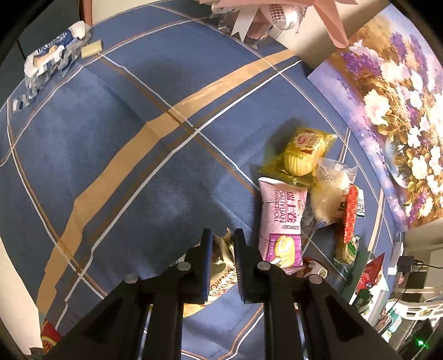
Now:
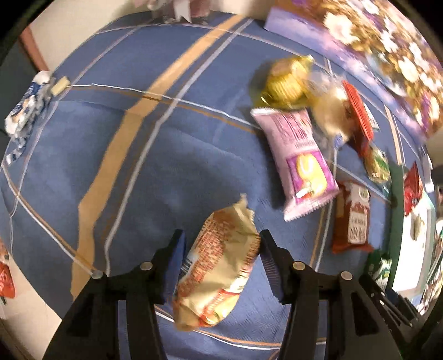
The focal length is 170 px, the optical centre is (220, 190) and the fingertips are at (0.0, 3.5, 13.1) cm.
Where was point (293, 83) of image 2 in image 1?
[307, 162]
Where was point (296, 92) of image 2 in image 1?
[306, 171]
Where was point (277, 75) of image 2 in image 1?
[298, 148]
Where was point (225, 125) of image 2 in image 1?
[231, 178]
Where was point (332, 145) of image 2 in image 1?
[313, 226]
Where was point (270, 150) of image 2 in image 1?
[261, 218]
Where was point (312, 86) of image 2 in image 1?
[322, 172]
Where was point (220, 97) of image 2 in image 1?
[237, 145]
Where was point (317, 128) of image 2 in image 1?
[309, 207]
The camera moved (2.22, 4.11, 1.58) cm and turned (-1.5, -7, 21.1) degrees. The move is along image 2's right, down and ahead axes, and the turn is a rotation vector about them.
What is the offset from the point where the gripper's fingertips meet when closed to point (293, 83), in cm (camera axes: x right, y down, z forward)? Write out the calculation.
In image 1: (307, 162)
Lens distortion: too large to triangulate
Depth by eye ≈ 14.1 cm
Right of the camera ≈ 7.6 cm
Down from the camera ≈ -11.1 cm
Offset = (right, down, depth) − fingertips = (7.6, -11.1, 14.1) − (0.0, 3.5, 13.1) = (7.6, -14.6, 1.0) cm
Between the fingers? no
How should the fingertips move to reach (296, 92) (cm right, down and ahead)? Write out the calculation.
In image 1: (306, 171)
Lens distortion: too large to triangulate
Depth by eye ≈ 14.8 cm
Right of the camera ≈ 8.1 cm
Down from the camera ≈ -10.4 cm
Offset = (right, down, depth) − fingertips = (8.1, -10.4, 14.8) − (0.0, 3.5, 13.1) = (8.1, -13.9, 1.7) cm
Between the fingers? no
